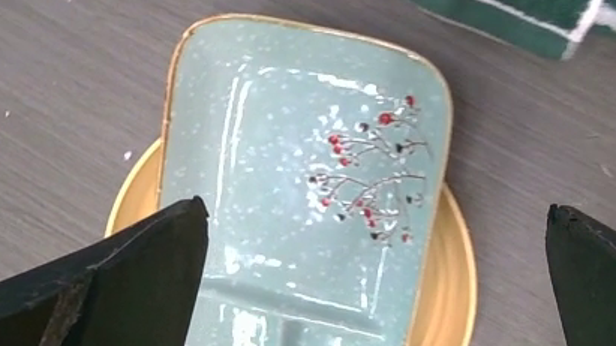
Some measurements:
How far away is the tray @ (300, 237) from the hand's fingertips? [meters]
0.16 m.
